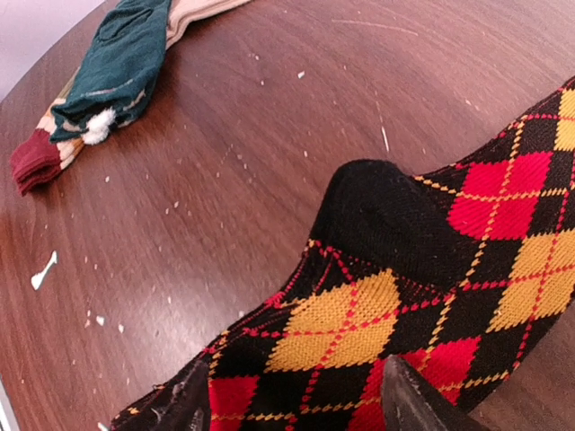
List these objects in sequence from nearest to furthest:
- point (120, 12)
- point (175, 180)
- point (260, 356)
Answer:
point (260, 356) → point (175, 180) → point (120, 12)

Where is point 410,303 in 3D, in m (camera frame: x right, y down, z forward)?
(0.039, 0.030, 0.093)

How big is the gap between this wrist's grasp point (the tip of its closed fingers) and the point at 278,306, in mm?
25

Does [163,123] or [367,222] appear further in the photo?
[163,123]

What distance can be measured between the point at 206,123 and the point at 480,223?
0.138 m

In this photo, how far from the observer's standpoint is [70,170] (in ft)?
0.559

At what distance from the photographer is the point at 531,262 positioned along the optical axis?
86mm

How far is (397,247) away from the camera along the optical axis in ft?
0.324

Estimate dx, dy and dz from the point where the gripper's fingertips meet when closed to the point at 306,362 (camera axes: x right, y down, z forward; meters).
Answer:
(0.003, -0.005, 0.001)

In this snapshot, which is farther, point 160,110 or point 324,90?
point 160,110

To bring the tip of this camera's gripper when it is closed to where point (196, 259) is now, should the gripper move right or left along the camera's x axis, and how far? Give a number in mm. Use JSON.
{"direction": "left", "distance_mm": 43}

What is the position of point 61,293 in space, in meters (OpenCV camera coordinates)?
(-0.132, 0.046, 0.137)

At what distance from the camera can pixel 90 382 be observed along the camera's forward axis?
11.5 cm

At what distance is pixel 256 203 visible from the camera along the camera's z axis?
0.427 ft

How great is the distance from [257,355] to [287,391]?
0.054 ft

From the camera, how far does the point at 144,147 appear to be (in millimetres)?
159

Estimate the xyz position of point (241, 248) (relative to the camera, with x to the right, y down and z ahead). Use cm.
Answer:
(-2.1, 1.4, 12.4)

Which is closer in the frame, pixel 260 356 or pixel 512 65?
pixel 260 356

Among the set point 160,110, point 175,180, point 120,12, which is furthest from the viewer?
point 120,12

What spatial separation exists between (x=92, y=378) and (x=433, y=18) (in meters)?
0.284

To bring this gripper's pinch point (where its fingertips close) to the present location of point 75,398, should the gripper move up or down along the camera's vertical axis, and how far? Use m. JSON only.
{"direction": "down", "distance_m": 0.043}

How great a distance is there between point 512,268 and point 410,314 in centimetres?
4.2

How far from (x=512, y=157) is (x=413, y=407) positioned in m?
0.100

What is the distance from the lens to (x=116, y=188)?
0.501 feet

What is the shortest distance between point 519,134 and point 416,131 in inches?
1.88

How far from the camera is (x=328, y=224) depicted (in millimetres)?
107

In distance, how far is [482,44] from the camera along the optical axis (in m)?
0.139
